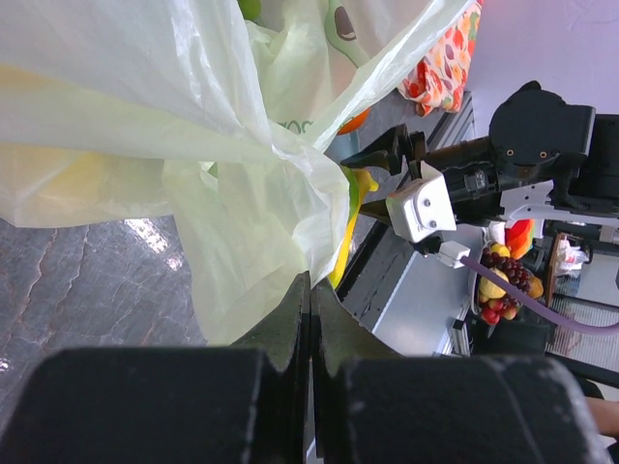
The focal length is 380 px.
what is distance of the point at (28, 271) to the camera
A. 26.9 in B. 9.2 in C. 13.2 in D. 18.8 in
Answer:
B
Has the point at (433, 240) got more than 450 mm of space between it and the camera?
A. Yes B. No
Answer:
B
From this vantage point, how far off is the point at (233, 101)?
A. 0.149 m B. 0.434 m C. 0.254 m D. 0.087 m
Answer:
A
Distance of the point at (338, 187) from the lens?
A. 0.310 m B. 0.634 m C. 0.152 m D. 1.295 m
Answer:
C
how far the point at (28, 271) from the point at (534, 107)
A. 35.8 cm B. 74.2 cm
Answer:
A
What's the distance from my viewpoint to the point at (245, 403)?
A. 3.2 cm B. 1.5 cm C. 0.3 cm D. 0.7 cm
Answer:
A
